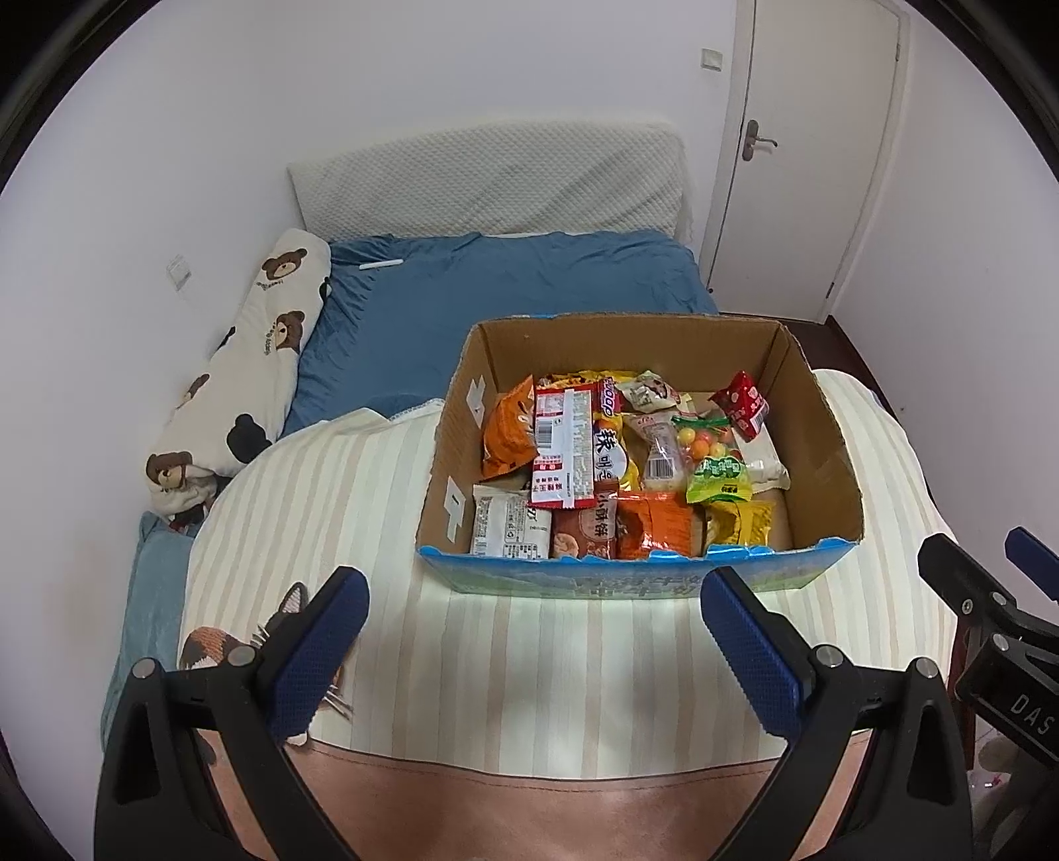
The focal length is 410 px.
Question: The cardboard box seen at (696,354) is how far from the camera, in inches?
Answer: 14.4 inches

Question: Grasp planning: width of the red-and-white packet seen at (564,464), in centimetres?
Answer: 4.7 centimetres

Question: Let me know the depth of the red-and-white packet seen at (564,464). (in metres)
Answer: 0.332 metres

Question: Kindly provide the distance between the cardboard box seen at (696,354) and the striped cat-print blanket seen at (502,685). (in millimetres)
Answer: 344 millimetres

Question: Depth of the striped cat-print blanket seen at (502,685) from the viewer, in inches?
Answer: 10.9 inches

